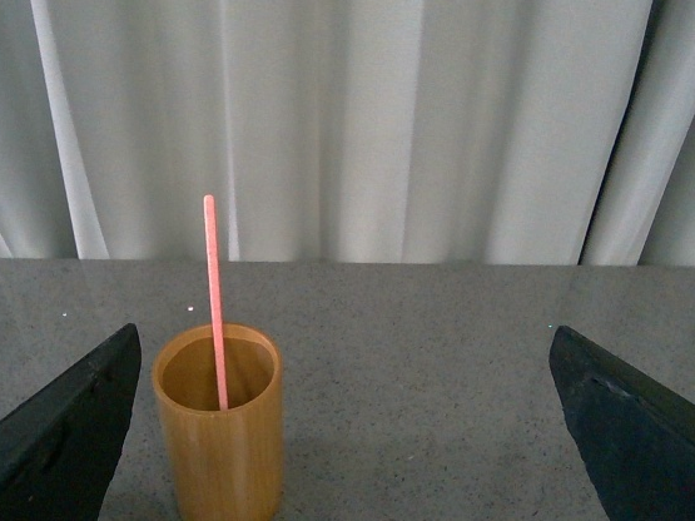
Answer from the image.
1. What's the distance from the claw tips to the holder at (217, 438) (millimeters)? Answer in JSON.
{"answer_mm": 218}
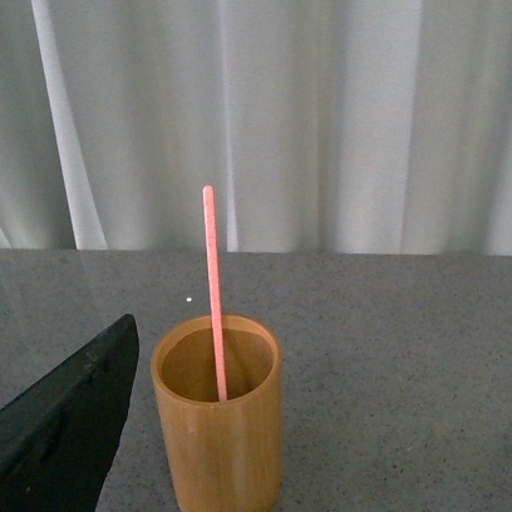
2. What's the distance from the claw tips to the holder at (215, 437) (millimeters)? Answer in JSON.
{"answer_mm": 223}
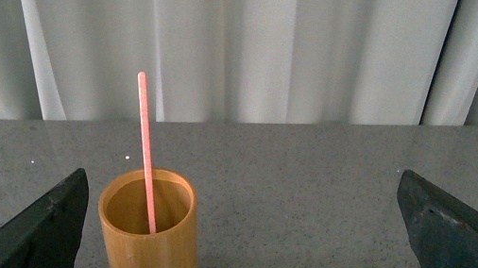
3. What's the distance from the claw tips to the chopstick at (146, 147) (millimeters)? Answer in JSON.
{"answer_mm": 240}
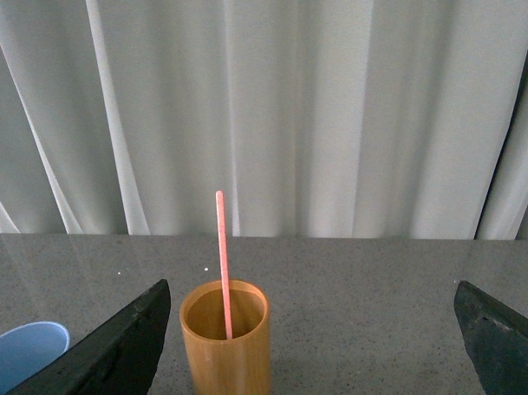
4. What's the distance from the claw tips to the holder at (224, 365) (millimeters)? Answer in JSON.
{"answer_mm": 224}
